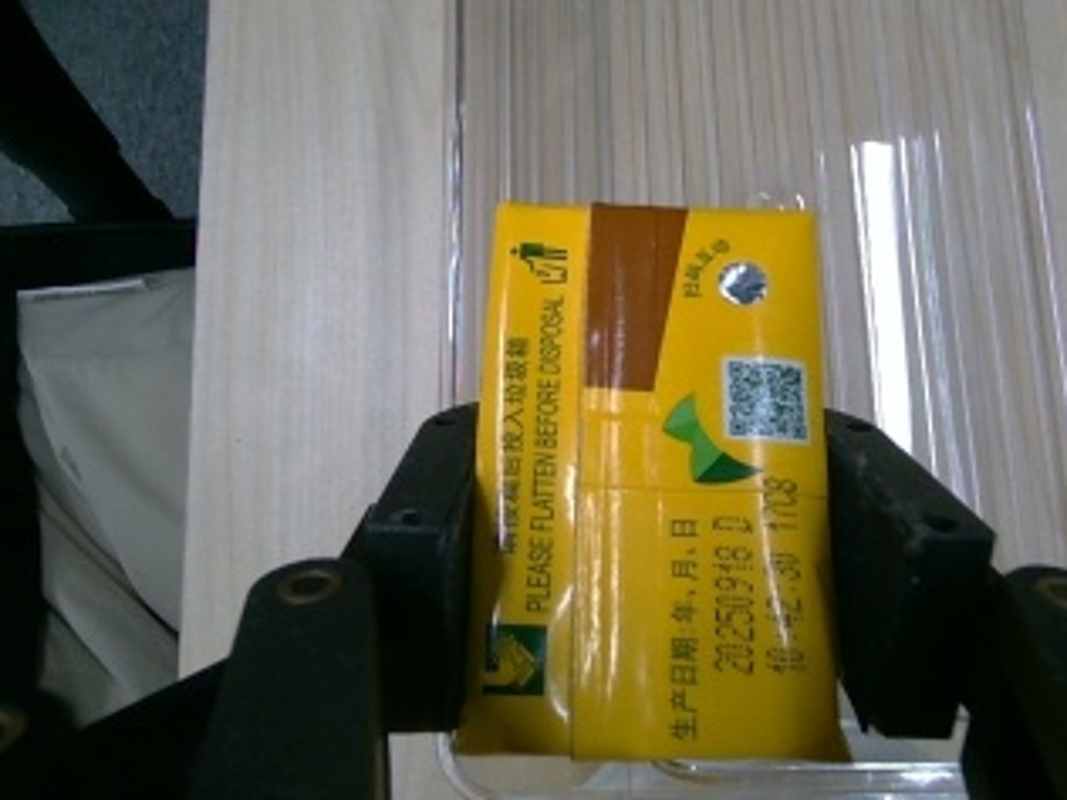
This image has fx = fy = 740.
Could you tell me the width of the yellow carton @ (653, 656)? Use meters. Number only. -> 0.035
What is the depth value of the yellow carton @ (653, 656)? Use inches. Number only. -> 2.7
